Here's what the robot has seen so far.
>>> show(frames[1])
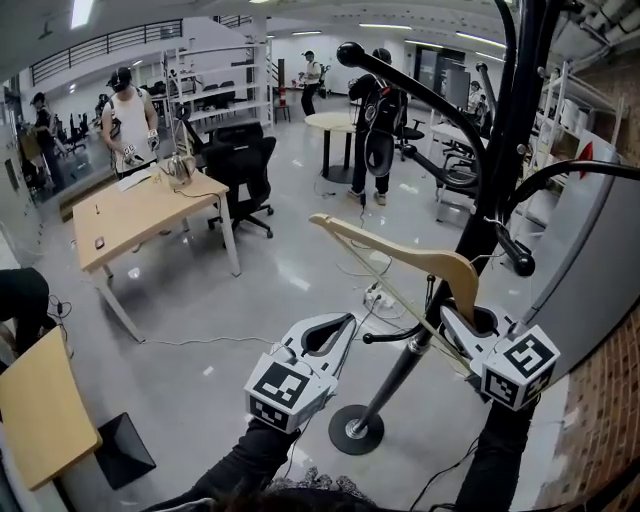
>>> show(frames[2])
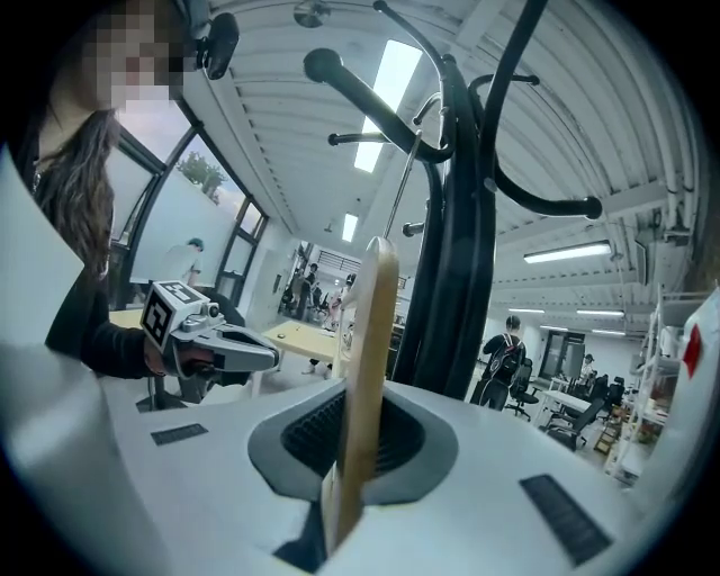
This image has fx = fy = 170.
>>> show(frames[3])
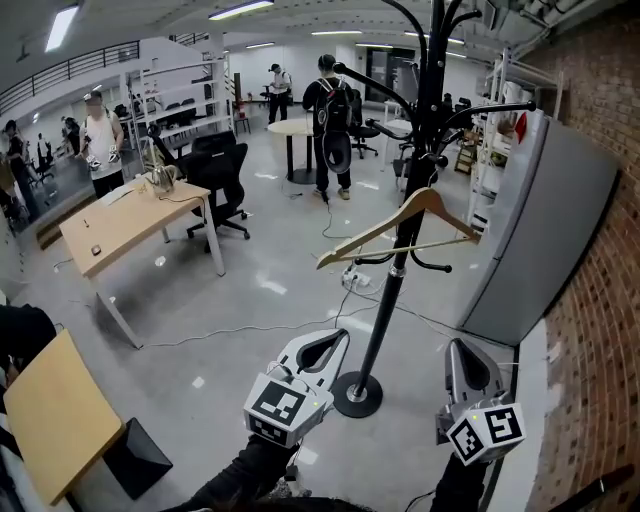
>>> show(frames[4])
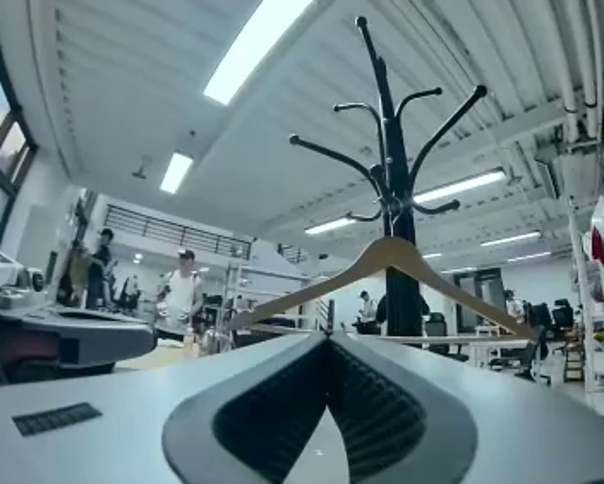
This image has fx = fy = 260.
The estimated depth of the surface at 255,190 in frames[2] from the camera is 2.6 m.
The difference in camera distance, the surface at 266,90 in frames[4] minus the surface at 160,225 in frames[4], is -2.6 m.
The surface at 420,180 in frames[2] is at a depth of 1.8 m.
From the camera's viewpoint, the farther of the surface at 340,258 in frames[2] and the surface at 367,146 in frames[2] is the surface at 340,258 in frames[2].
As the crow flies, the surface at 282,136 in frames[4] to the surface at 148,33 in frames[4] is 1.6 m.
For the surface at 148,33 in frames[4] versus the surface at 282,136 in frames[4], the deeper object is the surface at 282,136 in frames[4].
